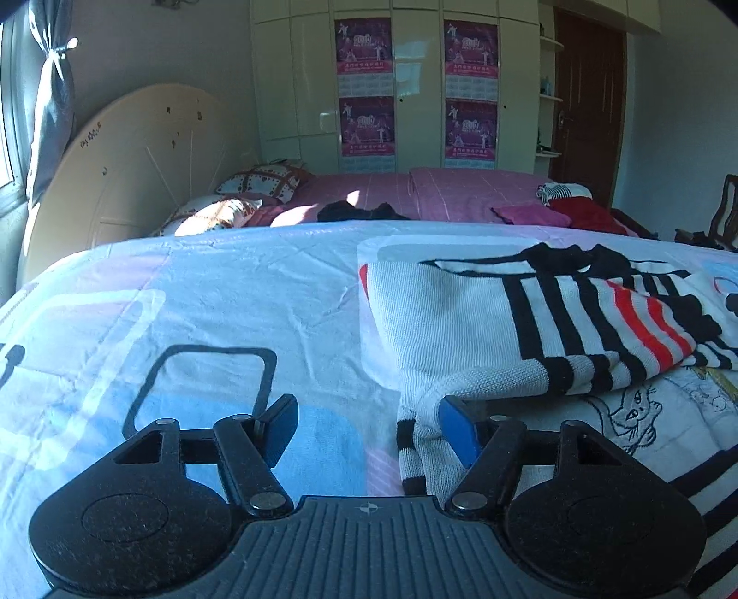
**Question:** Need to know if pixel (452, 104) is further from the camera than the pink bed at (452, 194).
1) Yes
2) No
**Answer:** 1

**Question:** The striped cuff at (415, 452) is how far from the camera?
1) 7.0 in
2) 10.7 in
**Answer:** 1

**Question:** Which one is closer to the lens, the patterned bedsheet at (208, 286) or pixel (253, 207), in this image?
1) pixel (253, 207)
2) the patterned bedsheet at (208, 286)
**Answer:** 2

**Question:** Can you tell me whether the round board at (129, 157) or the wardrobe at (415, 83) is closer to the camera?
1) the wardrobe
2) the round board
**Answer:** 2

**Question:** What distance is there between pixel (194, 55) and the patterned bedsheet at (208, 286)?
1) 67.6 in
2) 214.7 in
3) 146.0 in
4) 99.3 in
**Answer:** 1

**Question:** farther from camera: pixel (588, 106) than the white knit sweater at (461, 314)?
1) No
2) Yes
**Answer:** 2

**Question:** Relative to the camera, is pixel (521, 101) farther off than pixel (474, 518)?
1) Yes
2) No
**Answer:** 1

